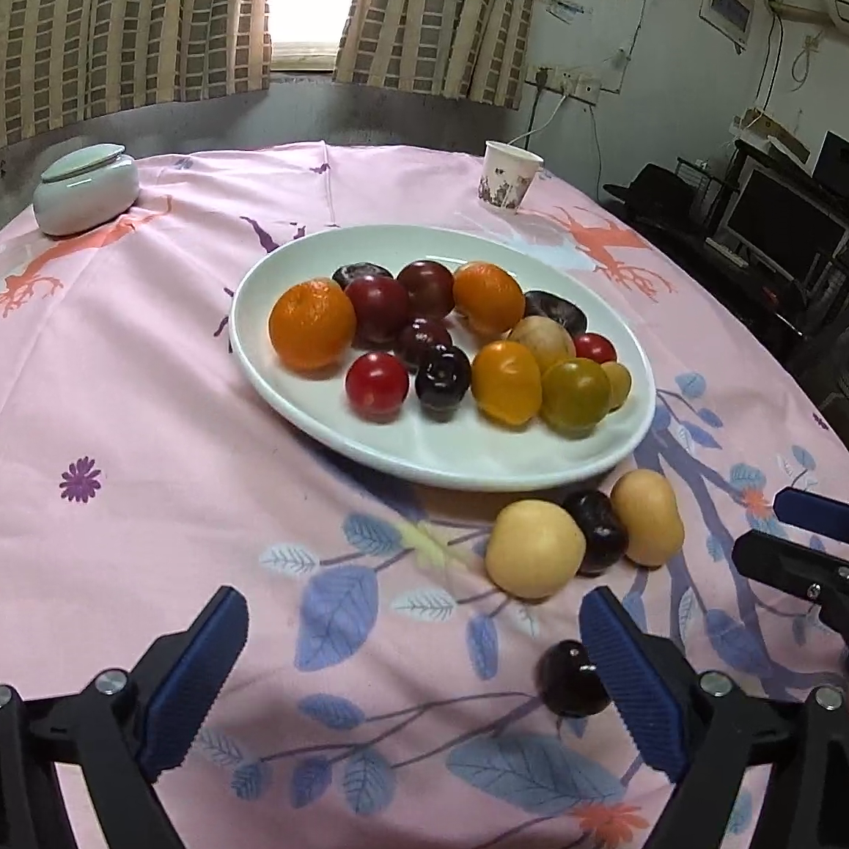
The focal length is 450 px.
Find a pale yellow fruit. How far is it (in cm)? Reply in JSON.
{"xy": [536, 548], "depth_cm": 15.9}
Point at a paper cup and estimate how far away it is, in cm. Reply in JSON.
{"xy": [507, 173], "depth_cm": 43.7}
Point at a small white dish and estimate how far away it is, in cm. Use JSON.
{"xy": [92, 183], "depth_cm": 32.3}
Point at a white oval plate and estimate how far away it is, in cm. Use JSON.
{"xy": [467, 451], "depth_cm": 21.9}
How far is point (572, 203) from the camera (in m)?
0.543
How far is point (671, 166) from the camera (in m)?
1.092
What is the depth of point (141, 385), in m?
0.221
